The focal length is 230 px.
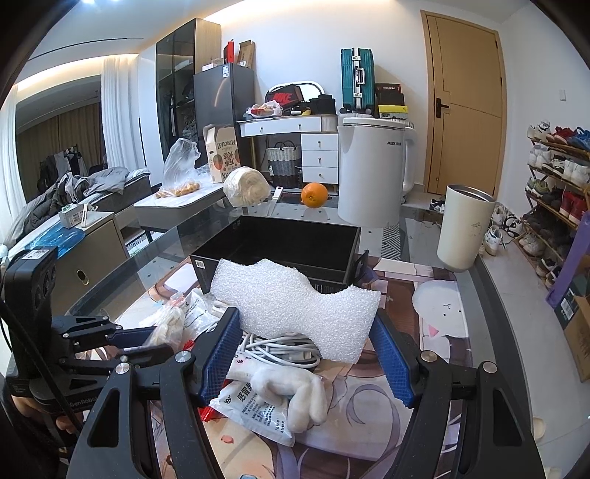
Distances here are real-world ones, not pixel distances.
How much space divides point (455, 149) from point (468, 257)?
2.252 meters

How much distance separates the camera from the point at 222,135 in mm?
1111

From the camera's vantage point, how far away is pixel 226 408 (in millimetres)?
131

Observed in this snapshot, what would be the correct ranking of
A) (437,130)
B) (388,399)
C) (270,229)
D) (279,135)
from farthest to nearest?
(279,135)
(437,130)
(270,229)
(388,399)

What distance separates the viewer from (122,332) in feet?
0.502

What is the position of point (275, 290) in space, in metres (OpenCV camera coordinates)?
(-0.015, 0.018, 0.114)

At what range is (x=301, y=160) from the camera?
209.6 cm

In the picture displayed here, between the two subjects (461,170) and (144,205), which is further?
(461,170)

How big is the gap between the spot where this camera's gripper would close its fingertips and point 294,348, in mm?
62

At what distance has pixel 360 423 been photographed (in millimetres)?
145

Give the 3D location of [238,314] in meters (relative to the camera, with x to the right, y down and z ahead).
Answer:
(-0.036, 0.031, 0.114)

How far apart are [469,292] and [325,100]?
1.977 m

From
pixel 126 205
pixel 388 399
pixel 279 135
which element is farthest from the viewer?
pixel 279 135

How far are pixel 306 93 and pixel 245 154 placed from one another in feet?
3.112

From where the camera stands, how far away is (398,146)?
0.374 meters

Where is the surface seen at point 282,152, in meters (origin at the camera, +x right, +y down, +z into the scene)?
(-0.225, -0.999, 2.030)

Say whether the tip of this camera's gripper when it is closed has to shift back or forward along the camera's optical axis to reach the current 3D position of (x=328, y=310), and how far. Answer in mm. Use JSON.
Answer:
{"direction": "back", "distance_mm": 24}

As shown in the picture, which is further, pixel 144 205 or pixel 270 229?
pixel 144 205

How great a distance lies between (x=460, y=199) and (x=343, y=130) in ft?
0.847

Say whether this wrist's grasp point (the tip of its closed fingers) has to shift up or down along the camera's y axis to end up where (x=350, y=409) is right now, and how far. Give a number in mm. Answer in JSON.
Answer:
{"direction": "down", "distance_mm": 94}

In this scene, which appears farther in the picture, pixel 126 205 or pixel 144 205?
pixel 126 205

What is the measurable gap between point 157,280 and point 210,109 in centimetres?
236.0

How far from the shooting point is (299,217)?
0.505 meters

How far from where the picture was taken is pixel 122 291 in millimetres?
288

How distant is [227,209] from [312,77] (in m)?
2.173

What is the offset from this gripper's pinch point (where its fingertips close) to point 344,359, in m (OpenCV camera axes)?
(0.017, 0.012, -0.032)

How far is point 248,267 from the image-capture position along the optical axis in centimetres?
12.5
